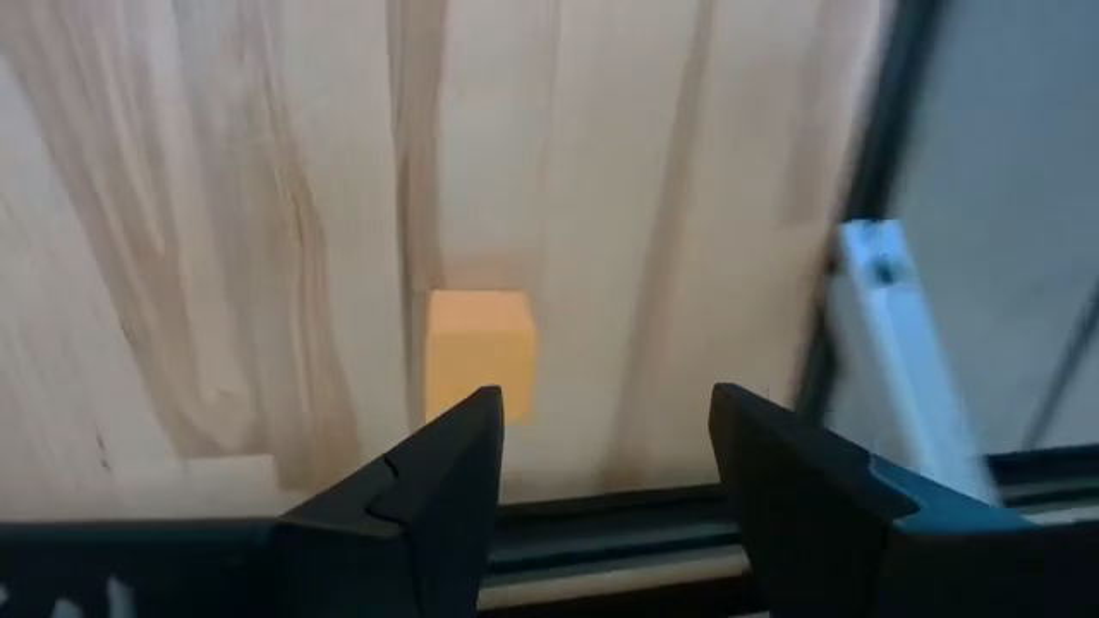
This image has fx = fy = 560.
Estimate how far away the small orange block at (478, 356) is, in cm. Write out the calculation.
Actual span ≈ 3.1 cm
Edge pixels: (425, 356), (536, 356)
Apparent span = 536 − 425 = 111 px
Distance from the camera = focal length × actual span / apparent span = 560 × 3.1 / 111 = 15.6 cm
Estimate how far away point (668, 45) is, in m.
0.155
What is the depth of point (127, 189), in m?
0.142
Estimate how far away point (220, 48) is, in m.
0.134
